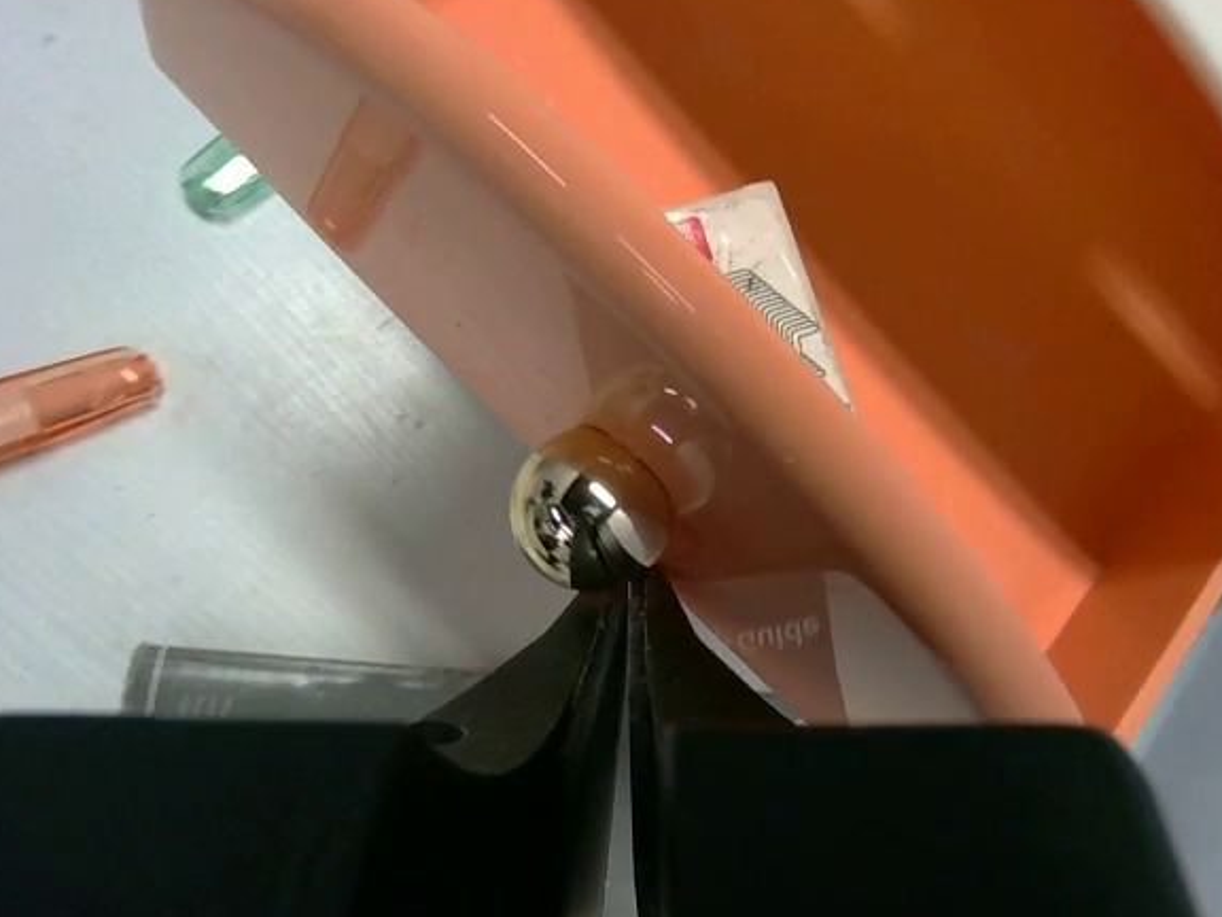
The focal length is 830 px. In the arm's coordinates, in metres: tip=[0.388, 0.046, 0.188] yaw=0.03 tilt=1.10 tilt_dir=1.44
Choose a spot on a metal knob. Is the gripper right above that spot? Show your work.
Metal knob: at (590, 512)
Where the gripper would land: (629, 584)
Gap right in the image ≈ -0.014 m
Gap up in the image ≈ 0.007 m
Image right, in the arm's axes = (cos(yaw), sin(yaw)) = (cos(0.03), sin(0.03)) = (1.000, 0.030)
Image up, in the arm's axes = (-sin(yaw), cos(yaw)) = (-0.030, 1.000)
Move = gap right × image right + gap up × image up = -0.014 × (1.000, 0.030) + 0.007 × (-0.030, 1.000) = (-0.014, 0.007) m
Target = tip + move = (0.388, 0.046) + (-0.014, 0.007) = (0.374, 0.053) m
Length of the move = √((-0.014)² + 0.007²) = 0.016 m
Lined up (within 0.02 m)? 0.016 < 0.02, so yes
